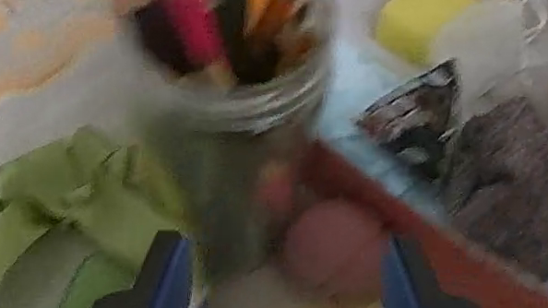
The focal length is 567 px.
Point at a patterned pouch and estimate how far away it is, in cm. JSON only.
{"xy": [417, 110], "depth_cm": 22.7}
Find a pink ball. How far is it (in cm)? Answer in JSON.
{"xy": [334, 248], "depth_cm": 21.5}
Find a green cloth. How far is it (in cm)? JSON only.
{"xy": [66, 211], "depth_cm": 23.1}
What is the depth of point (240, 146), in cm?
15.0
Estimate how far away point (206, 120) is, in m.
0.139
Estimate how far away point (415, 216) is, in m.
0.210
